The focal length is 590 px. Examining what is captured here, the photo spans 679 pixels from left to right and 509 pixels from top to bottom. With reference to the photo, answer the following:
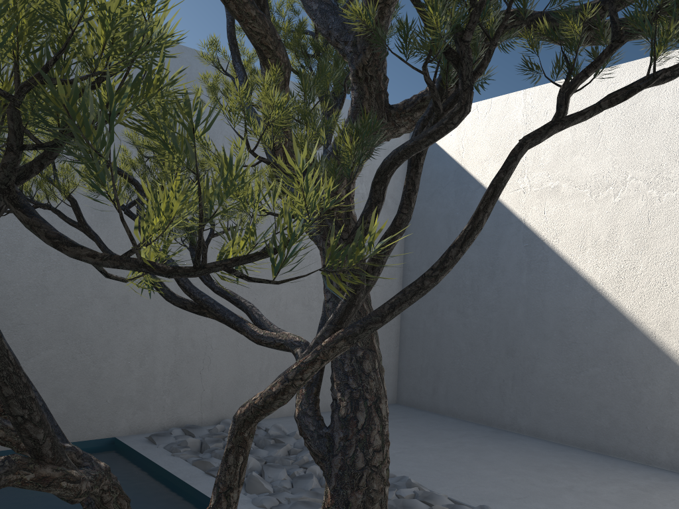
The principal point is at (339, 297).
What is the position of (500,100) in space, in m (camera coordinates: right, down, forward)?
(1.34, -1.64, 4.89)

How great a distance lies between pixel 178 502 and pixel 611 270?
321 centimetres

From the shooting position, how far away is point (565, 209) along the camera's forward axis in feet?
14.5

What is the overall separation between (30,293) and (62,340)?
14.1 inches

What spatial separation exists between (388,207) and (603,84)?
206 centimetres

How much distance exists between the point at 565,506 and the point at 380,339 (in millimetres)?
2701

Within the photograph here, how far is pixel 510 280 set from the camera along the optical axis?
15.6 feet

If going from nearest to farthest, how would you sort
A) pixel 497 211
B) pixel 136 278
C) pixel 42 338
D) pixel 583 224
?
pixel 136 278, pixel 42 338, pixel 583 224, pixel 497 211

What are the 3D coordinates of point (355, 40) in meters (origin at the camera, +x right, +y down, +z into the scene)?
(0.03, -0.55, 1.25)

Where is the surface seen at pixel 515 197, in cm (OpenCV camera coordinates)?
(143, -81, 475)

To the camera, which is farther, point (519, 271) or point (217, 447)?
point (519, 271)

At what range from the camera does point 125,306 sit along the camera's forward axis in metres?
3.98

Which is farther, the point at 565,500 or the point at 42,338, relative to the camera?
the point at 42,338

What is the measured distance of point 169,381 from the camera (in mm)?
4203

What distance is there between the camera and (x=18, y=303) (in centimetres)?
356

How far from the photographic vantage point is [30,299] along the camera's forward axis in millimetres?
3603

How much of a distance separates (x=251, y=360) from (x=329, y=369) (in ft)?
2.65

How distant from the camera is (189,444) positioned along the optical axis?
3.77m

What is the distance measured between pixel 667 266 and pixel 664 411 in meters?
0.95

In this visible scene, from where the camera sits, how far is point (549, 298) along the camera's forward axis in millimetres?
4491

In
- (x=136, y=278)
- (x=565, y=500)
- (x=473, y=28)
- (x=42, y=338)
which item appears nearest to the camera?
(x=136, y=278)

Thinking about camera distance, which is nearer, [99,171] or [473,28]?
[99,171]

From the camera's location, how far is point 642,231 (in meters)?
3.98
